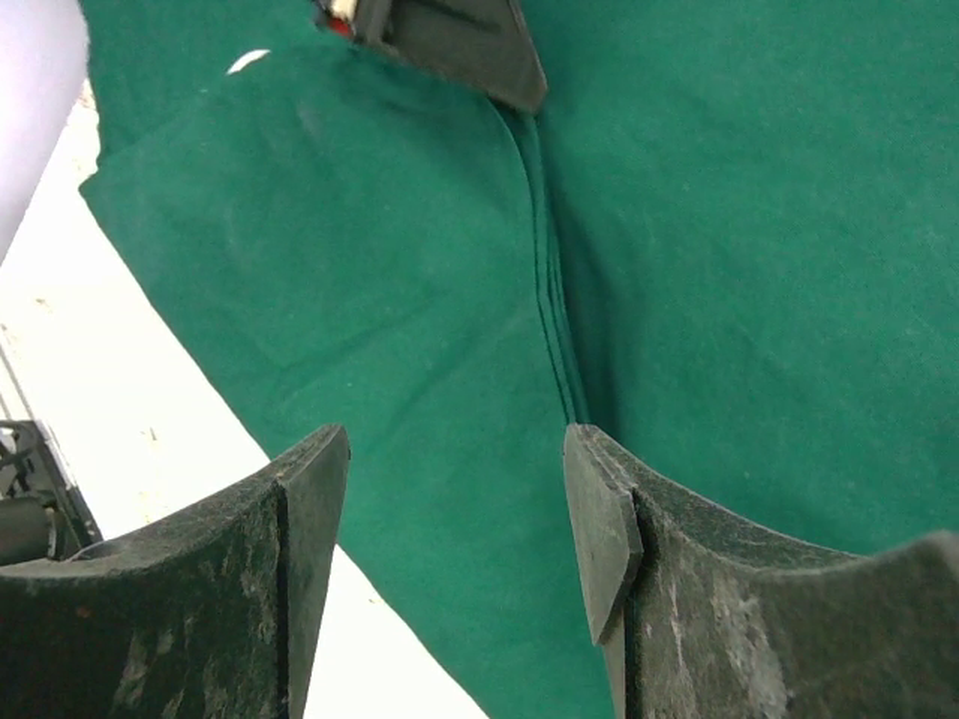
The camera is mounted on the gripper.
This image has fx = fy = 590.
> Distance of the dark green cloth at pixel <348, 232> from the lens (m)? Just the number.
0.271
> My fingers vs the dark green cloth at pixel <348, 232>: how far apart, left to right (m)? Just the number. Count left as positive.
0.053
